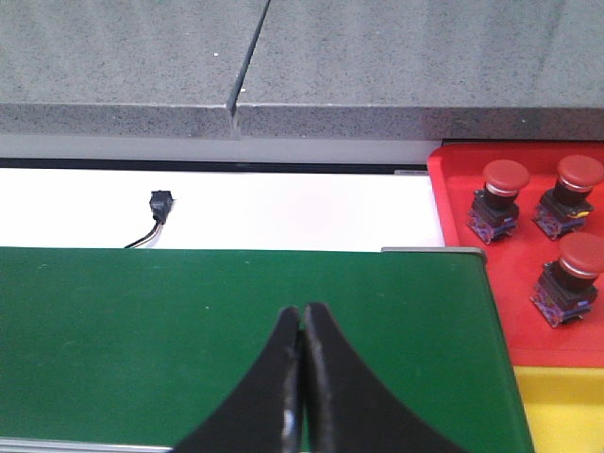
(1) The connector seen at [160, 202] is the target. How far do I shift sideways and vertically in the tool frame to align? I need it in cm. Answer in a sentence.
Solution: You'd move 15.1 cm left and 8.7 cm down.
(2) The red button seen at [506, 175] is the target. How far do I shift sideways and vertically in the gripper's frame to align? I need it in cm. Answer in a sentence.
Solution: Shift 17.2 cm right and 3.7 cm down.
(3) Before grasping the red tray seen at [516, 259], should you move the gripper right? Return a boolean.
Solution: True
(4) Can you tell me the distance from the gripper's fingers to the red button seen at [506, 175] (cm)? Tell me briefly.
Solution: 34.1 cm away.
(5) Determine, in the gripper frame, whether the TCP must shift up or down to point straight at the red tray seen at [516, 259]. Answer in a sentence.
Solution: Shift down.
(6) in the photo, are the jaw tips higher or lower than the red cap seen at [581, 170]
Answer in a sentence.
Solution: The jaw tips are lower in the photo.
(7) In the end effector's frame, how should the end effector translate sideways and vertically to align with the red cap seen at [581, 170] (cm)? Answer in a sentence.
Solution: Move 23.6 cm right and 3.3 cm down.
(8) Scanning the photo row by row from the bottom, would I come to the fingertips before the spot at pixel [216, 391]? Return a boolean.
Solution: False.
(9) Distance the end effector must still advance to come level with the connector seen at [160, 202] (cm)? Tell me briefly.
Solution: Roughly 36.4 cm.
